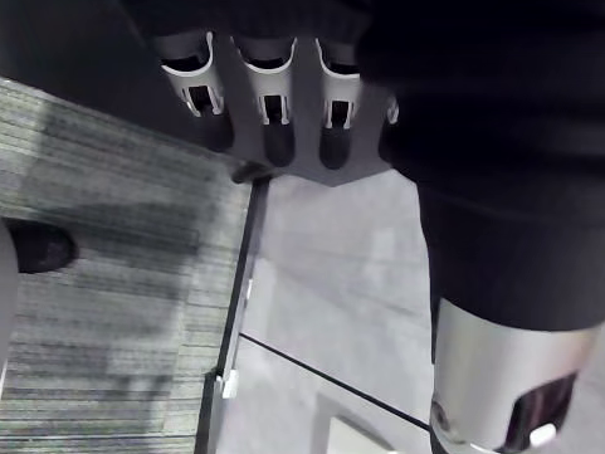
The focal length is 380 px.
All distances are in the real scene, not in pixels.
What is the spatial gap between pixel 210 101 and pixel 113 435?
2.039 feet

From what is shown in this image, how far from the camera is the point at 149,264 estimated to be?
0.617 metres

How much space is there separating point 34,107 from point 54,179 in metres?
0.098

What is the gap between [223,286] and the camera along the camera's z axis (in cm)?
67.1

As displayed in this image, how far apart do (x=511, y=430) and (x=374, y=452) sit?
0.300m

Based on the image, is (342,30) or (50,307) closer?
(342,30)

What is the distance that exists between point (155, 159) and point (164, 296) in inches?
8.48

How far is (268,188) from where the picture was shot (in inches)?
25.80

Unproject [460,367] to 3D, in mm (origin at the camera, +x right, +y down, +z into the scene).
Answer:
(28, 25, 65)

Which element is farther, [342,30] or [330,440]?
[330,440]

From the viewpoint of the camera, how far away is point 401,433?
30.0 cm

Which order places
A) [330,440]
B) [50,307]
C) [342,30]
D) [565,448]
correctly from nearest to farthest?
[342,30] < [565,448] < [330,440] < [50,307]

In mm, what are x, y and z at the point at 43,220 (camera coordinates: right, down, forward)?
(-346, -10, 556)

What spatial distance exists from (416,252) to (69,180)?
50.0 cm

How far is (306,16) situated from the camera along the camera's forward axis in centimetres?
6.7

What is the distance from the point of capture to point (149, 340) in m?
0.616

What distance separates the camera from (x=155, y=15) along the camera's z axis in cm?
7.6

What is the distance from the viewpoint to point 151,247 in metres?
0.620

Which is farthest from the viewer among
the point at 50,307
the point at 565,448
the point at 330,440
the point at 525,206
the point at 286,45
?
the point at 50,307

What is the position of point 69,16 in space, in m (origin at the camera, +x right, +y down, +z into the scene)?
(-0.103, -0.094, 0.179)

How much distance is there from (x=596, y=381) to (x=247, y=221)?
57.1 cm

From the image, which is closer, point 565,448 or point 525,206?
point 525,206

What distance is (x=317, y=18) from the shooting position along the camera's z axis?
6.7 centimetres
